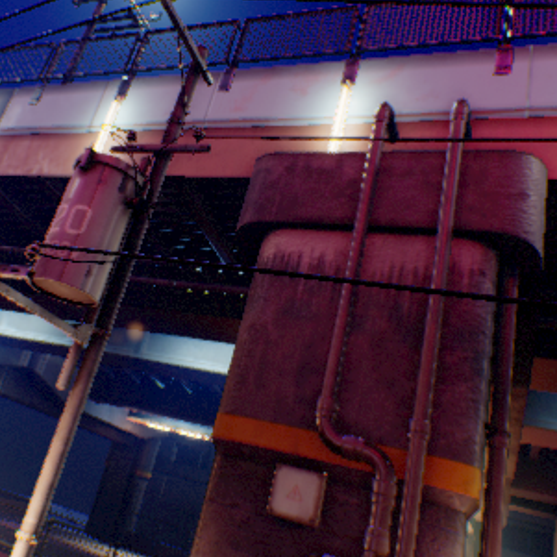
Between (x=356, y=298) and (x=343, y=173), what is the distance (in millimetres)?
2024

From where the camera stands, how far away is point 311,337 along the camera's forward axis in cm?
804

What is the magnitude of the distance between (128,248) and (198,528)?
3.62m

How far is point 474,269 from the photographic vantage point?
7871 millimetres

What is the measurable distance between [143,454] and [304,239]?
121 feet

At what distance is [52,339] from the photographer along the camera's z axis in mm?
21394

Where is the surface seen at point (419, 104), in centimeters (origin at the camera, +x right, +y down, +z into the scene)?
(229, -293, 1005)

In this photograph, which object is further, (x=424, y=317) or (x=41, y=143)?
(x=41, y=143)

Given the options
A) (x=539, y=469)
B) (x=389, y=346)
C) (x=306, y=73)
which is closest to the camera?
(x=389, y=346)

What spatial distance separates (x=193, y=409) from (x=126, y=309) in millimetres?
17167

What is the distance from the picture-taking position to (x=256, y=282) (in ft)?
28.7

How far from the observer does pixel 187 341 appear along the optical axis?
64.7 feet

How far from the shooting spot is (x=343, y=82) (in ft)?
35.1

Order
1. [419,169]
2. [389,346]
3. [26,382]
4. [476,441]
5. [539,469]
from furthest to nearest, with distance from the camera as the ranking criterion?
[26,382] > [539,469] > [419,169] > [389,346] > [476,441]

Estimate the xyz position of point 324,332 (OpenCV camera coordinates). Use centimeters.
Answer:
(57, 69, 802)

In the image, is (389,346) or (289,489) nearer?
(289,489)

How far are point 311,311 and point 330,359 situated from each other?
2.89 feet

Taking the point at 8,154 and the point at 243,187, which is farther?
the point at 8,154

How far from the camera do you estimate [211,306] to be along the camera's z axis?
13.6 metres

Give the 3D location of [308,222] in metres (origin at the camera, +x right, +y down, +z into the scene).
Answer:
(0.39, -0.84, 8.72)

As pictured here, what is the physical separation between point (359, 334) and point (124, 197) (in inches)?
137

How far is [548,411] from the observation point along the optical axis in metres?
15.9

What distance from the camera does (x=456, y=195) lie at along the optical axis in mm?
8237
